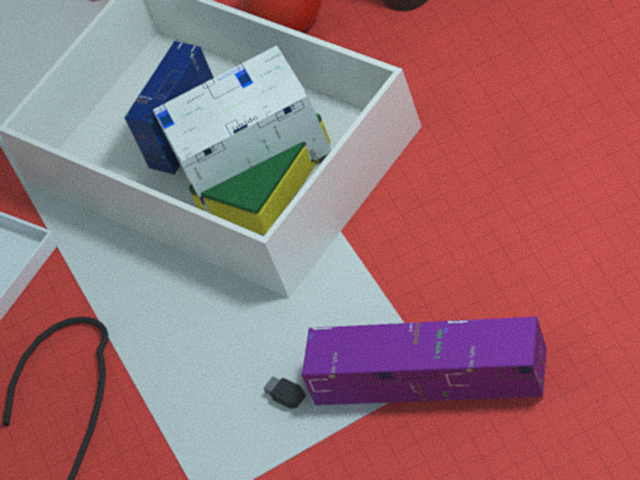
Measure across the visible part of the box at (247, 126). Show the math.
Real span ≈ 12.0 cm
Opposite edges: (179, 161), (307, 97)
Apparent span = √((307 − 179)² + (161 − 97)²) = 143 px
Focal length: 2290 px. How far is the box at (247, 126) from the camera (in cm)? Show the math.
Depth = focal length × real span ÷ apparent span = 2290 × 12.0 ÷ 143 = 192.2 cm
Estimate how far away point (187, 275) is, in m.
1.931
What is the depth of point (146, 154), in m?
1.994
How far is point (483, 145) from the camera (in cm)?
193.8
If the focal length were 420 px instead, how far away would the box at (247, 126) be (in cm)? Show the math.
Depth = focal length × real span ÷ apparent span = 420 × 12.0 ÷ 143 = 35.2 cm
